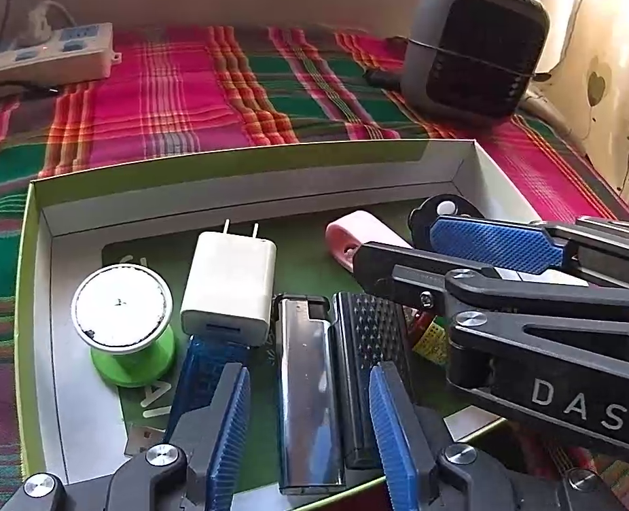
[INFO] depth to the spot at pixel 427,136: 30.7 centimeters
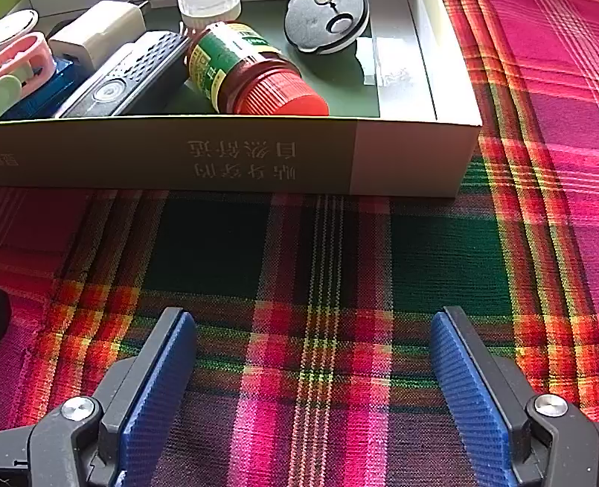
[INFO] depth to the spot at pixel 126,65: 16.0 centimeters
